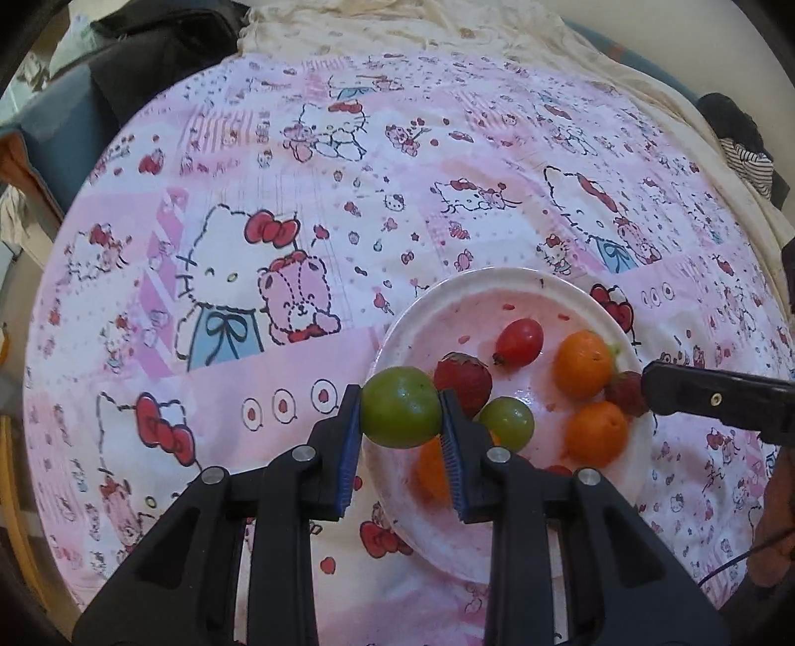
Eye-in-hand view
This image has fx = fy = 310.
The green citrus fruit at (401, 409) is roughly 1 in across.
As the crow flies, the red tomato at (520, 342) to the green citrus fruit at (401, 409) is 4 in.
